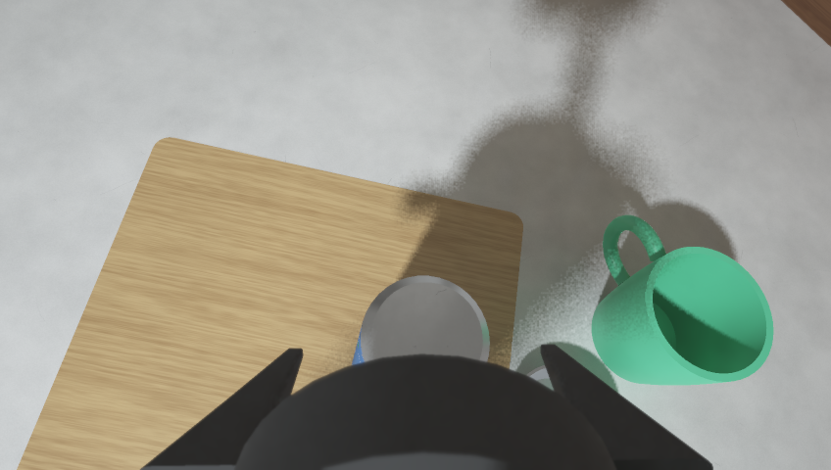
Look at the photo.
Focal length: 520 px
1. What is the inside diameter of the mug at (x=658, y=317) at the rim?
3 inches
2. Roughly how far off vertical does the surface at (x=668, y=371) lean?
2 degrees
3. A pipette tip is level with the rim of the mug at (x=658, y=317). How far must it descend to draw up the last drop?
3 inches
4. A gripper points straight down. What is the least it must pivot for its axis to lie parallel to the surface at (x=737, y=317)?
2 degrees
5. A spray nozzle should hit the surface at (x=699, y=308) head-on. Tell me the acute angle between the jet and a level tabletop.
5 degrees
